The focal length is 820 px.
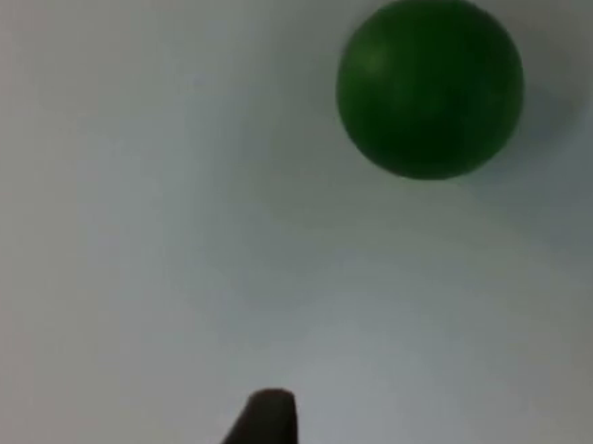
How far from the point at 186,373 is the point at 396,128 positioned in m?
0.10

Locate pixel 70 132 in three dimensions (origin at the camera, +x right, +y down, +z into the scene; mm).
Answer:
(-62, -25, 231)

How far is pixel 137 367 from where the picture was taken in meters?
0.23

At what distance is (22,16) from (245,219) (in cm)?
8.2

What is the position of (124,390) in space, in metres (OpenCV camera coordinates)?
(-0.048, 0.048, 0.233)

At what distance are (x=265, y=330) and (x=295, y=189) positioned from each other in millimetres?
41

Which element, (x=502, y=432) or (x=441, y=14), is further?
(x=502, y=432)

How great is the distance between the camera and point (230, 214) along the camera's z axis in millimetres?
229

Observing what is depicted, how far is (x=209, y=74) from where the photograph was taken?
0.747 feet

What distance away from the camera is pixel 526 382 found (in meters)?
0.23

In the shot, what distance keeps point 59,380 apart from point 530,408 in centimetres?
13.2

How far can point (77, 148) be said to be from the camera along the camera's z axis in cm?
23.1

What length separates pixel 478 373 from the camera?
0.23 meters

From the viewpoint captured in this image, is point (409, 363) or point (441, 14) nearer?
point (441, 14)

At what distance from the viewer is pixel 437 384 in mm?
228

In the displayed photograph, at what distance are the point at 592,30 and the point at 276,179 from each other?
95mm

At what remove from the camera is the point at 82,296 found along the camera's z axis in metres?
0.23

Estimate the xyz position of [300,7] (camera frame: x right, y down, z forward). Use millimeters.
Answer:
(1, -59, 225)

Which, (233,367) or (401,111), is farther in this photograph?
(233,367)

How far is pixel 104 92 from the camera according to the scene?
0.754 ft

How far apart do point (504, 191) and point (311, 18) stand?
72 mm
